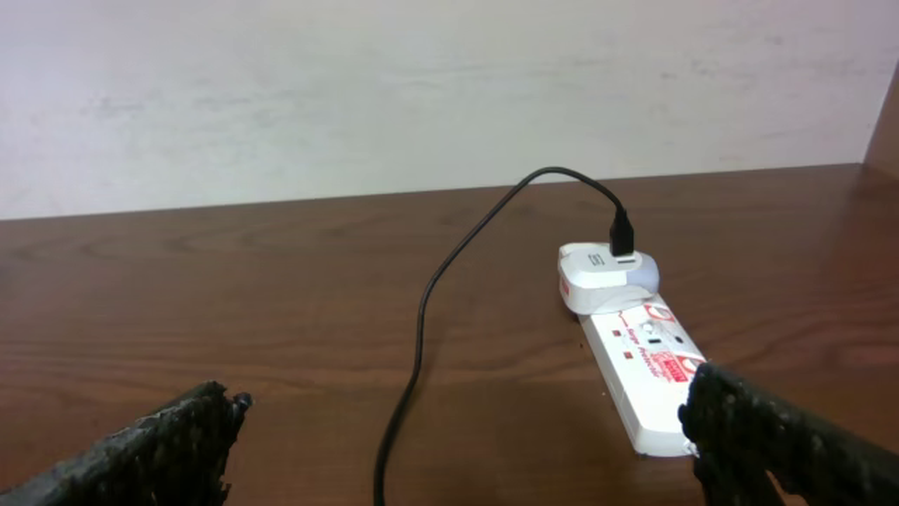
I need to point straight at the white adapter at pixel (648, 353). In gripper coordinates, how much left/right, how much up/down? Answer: 13.5 cm right, then 11.8 cm down.
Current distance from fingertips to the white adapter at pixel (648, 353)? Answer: 25.3 cm.
